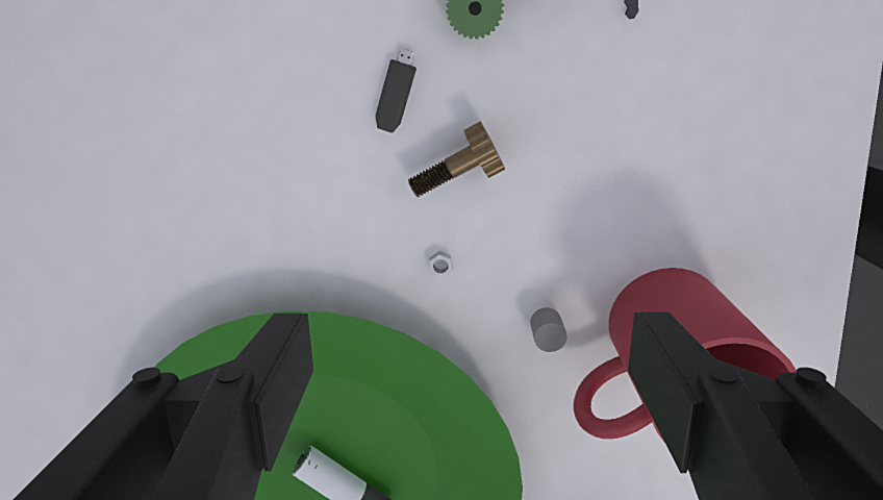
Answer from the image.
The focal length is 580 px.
What translation of the gripper, in its own frame, lands the fingertips on the gear at x=474, y=22? Answer in a sentence.
Go 0.5 cm right, 7.3 cm up and 18.7 cm forward.
How deep is the plug at x=396, y=91 relative to the fingertips, in the gripper's pointing direction? Tell me briefly.
Roughly 19.8 cm.
how far is the bolt at x=461, y=161 away from the gripper tips
Answer in a sentence.
The bolt at x=461, y=161 is 18.4 cm away.
The gripper should point straight at the battery at x=332, y=478. How far must it move in each in-plane direction? Answer in a sentence.
Slide 8.1 cm left and 20.3 cm down.
Robot, how far are your fingertips from the nut at x=440, y=271? Tell me briefly.
Something like 21.1 cm.
